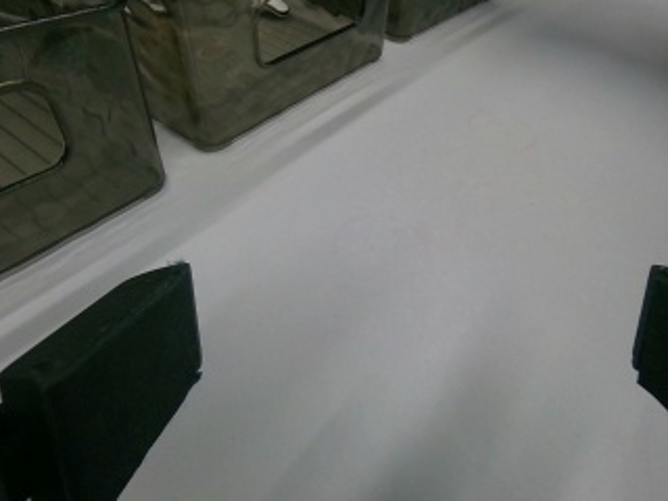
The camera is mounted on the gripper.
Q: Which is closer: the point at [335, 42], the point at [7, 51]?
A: The point at [7, 51]
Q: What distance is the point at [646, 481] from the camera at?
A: Approximately 129 millimetres
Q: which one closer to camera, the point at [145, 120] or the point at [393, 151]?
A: The point at [145, 120]
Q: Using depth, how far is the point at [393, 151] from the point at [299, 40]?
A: Approximately 125 millimetres
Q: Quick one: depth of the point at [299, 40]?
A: Approximately 306 millimetres
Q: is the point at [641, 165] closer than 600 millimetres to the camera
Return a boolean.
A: True
